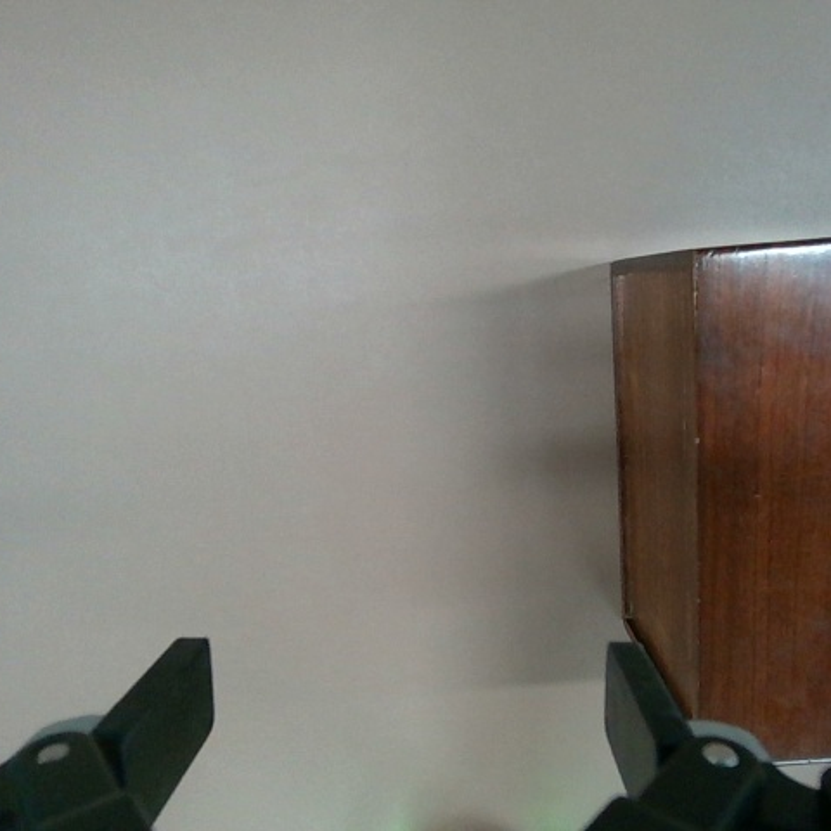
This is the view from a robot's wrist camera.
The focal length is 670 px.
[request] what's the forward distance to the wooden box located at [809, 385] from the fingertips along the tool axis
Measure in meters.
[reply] 0.242 metres
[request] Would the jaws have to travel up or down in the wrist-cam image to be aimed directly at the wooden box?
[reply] up
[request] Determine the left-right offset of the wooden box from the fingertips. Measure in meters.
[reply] right 0.225 metres
